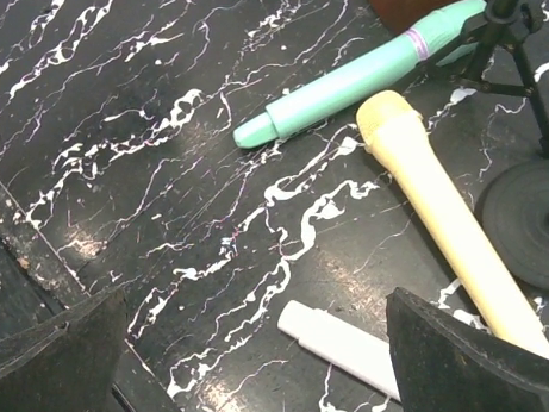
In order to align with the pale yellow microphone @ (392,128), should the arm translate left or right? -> Right
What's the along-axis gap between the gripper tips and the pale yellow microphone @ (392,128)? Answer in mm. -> 214 millimeters
